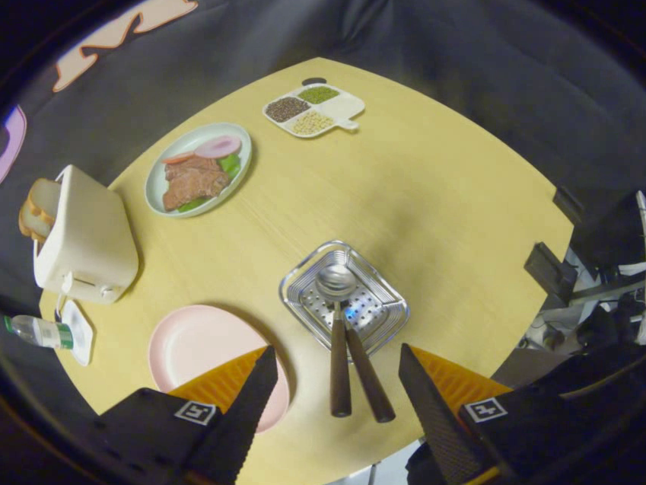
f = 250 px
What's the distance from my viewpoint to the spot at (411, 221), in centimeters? 32.4
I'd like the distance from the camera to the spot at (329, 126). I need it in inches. 15.2
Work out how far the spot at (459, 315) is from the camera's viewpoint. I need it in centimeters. 27.1
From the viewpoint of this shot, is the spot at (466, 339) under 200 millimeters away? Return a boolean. False
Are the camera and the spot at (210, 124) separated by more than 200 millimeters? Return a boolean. True
